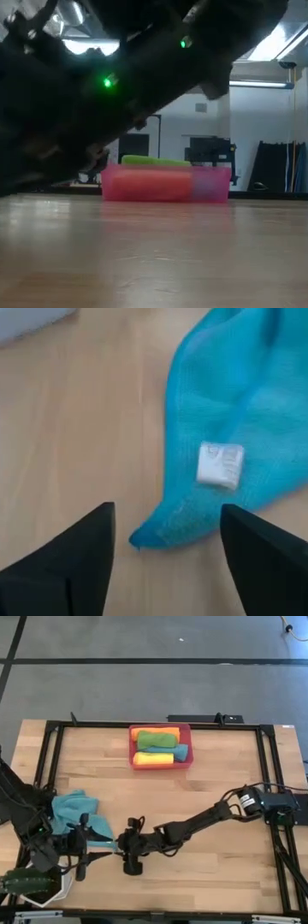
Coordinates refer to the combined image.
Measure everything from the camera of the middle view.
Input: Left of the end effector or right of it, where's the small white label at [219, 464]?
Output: right
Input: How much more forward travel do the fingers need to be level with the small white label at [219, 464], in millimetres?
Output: 14 mm
